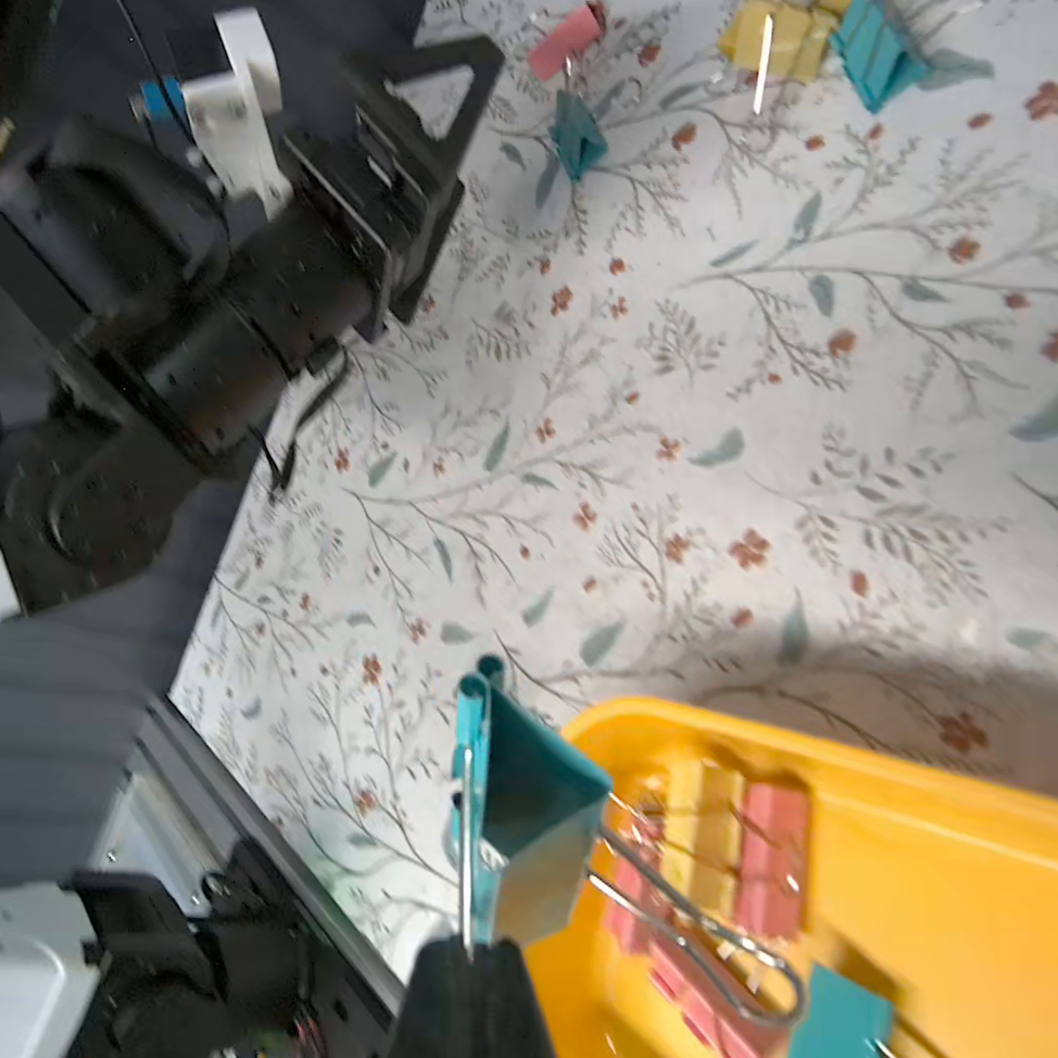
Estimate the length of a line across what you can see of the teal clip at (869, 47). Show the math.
Actual size ≈ 4.5 cm
Edge pixels: (845, 13), (901, 91)
Apparent size = √((901 - 845)² + (91 - 13)²) = 96 px
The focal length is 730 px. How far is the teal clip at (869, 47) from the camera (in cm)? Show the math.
Distance from the camera = focal length × actual size / apparent size = 730 × 4.5 / 96 = 34.2 cm
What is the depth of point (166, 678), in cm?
69.7
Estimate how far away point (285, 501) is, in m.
0.613
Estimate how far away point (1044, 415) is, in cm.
26.8
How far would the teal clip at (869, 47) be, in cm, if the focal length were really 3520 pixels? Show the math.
Distance from the camera = focal length × actual size / apparent size = 3520 × 4.5 / 96 = 165.0 cm
